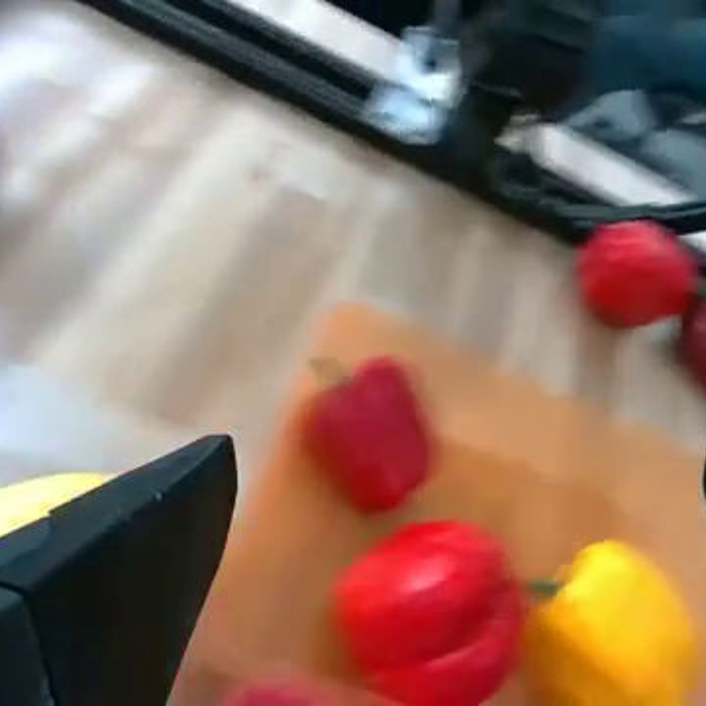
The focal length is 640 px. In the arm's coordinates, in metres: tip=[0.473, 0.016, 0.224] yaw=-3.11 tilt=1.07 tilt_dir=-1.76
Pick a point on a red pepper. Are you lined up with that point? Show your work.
Red pepper: pixel (430, 595)
Where the gripper would land if lowered vertically: below the image
Gap right in the image ≈ 0.051 m
Gap up in the image ≈ 0.030 m
Image right, in the arm's axes = (cos(yaw), sin(yaw)) = (cos(-3.11), sin(-3.11)) = (-1.000, -0.032)
Image up, in the arm's axes = (-sin(yaw), cos(yaw)) = (0.032, -1.000)
Move = gap right × image right + gap up × image up = 0.051 × (-1.000, -0.032) + 0.030 × (0.032, -1.000) = (-0.050, -0.032) m
Goal = tip + move = (0.473, 0.016) + (-0.050, -0.032) = (0.423, -0.016) m
Distance to move = √((-0.050)² + (-0.032)²) = 0.059 m
Lined up (within 0.02 m)? 0.059 ≥ 0.02, so no
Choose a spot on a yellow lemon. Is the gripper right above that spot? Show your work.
Yellow lemon: pixel (12, 506)
Where the gripper would land if lowered vertically: below the image
Gap right in the image ≈ -0.108 m
Gap up in the image ≈ 0.048 m
Image right, in the arm's axes = (cos(yaw), sin(yaw)) = (cos(-3.11), sin(-3.11)) = (-1.000, -0.032)
Image up, in the arm's axes = (-sin(yaw), cos(yaw)) = (0.032, -1.000)
Move = gap right × image right + gap up × image up = -0.108 × (-1.000, -0.032) + 0.048 × (0.032, -1.000) = (0.110, -0.045) m
Goal = tip + move = (0.473, 0.016) + (0.110, -0.045) = (0.583, -0.029) m
Distance to move = √(0.110² + (-0.045)²) = 0.119 m
Lined up (within 0.02 m)? 0.119 ≥ 0.02, so no
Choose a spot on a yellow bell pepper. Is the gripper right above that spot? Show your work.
Yellow bell pepper: pixel (608, 630)
Where the gripper would land if lowered vertically: below the image
Gap right in the image ≈ 0.147 m
Gap up in the image ≈ 0.030 m
Image right, in the arm's axes = (cos(yaw), sin(yaw)) = (cos(-3.11), sin(-3.11)) = (-1.000, -0.032)
Image up, in the arm's axes = (-sin(yaw), cos(yaw)) = (0.032, -1.000)
Move = gap right × image right + gap up × image up = 0.147 × (-1.000, -0.032) + 0.030 × (0.032, -1.000) = (-0.146, -0.035) m
Goal = tip + move = (0.473, 0.016) + (-0.146, -0.035) = (0.327, -0.019) m
Distance to move = √((-0.146)² + (-0.035)²) = 0.150 m
Lined up (within 0.02 m)? 0.150 ≥ 0.02, so no
